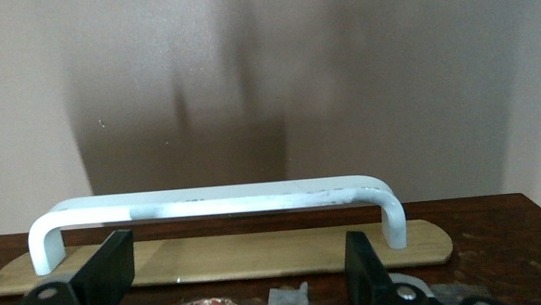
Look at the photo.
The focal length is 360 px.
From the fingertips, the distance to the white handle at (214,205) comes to 1 inch.
